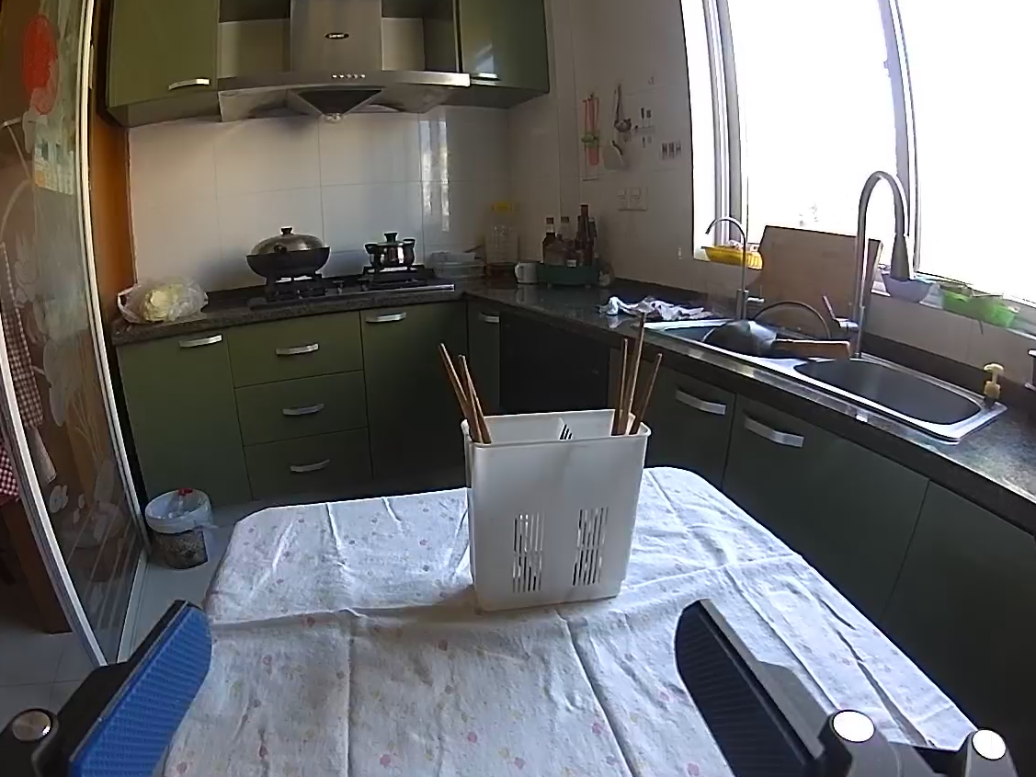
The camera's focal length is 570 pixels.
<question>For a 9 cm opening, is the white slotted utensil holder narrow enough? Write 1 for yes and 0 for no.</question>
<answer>0</answer>
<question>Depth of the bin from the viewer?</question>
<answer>approximately 172.6 cm</answer>
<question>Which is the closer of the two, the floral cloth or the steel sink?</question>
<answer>the floral cloth</answer>
